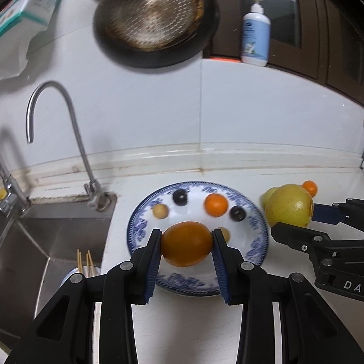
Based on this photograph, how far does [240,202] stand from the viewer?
294mm

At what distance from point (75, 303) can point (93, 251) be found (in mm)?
381

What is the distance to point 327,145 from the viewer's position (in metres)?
0.387

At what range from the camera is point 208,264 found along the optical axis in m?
0.210

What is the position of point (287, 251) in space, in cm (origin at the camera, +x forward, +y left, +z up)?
(21.7, -16.5, -10.6)

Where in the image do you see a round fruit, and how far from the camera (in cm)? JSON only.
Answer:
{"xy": [186, 244], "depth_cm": 9.9}

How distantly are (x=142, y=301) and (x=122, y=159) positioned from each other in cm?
34.7

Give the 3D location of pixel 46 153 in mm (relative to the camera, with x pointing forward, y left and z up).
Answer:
(341, 353, 79)

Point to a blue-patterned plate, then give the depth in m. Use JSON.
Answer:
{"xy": [258, 224], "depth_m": 0.252}

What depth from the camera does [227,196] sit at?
0.310 meters

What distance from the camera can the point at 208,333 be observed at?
0.447ft

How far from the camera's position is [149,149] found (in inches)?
14.66

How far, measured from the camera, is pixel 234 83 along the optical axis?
0.295 metres

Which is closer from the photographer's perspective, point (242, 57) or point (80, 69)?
point (80, 69)

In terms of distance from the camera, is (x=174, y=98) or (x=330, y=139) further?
(x=330, y=139)

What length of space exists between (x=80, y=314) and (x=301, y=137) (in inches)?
20.38

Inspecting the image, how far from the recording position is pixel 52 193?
1.152 feet

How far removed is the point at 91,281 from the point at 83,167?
0.368 metres

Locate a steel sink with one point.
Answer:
(21, 246)

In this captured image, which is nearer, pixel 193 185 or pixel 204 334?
pixel 204 334
